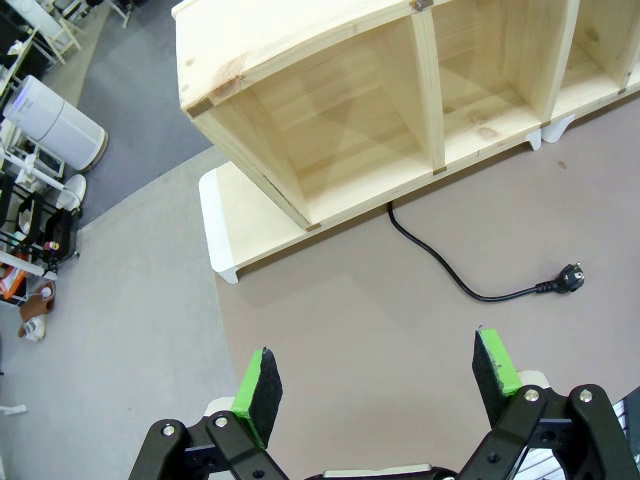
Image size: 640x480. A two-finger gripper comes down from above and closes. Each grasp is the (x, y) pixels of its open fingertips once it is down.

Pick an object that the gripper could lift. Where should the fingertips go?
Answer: [[538, 270], [588, 296]]

